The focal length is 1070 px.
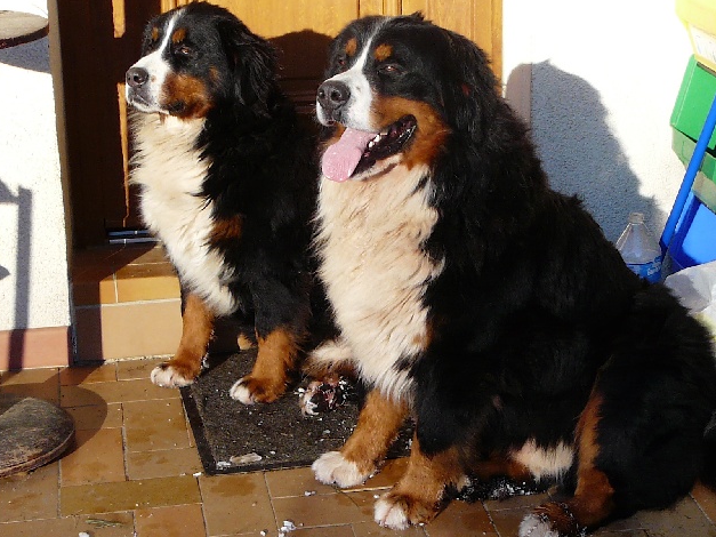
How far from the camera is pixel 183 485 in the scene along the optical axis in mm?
3004

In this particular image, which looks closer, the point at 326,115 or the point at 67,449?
the point at 326,115

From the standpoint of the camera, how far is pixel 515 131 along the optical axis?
263 centimetres

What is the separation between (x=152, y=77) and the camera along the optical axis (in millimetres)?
3103

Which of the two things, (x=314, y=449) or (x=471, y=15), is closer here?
(x=314, y=449)

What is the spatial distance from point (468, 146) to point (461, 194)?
4.6 inches

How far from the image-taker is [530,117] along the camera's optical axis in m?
3.88

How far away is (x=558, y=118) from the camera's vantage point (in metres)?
3.89

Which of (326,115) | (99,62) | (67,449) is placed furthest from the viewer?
(99,62)

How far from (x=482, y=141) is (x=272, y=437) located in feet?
3.95

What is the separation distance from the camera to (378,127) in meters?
2.57

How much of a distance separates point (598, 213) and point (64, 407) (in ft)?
6.72

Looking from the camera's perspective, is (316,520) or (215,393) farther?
(215,393)

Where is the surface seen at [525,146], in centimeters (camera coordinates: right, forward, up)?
(42, 265, 30)

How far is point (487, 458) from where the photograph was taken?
117 inches

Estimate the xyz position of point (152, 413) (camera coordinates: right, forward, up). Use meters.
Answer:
(-0.65, 3.39, -0.46)

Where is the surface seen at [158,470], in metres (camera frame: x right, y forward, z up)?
(-0.57, 3.08, -0.58)

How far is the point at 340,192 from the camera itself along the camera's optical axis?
2727mm

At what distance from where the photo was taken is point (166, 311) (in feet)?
12.2

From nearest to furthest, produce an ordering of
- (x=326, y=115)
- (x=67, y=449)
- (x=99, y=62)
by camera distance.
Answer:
(x=326, y=115)
(x=67, y=449)
(x=99, y=62)

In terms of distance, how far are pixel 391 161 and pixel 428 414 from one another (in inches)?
25.2

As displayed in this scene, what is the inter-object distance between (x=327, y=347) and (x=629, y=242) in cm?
117

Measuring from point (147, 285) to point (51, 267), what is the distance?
0.32 m
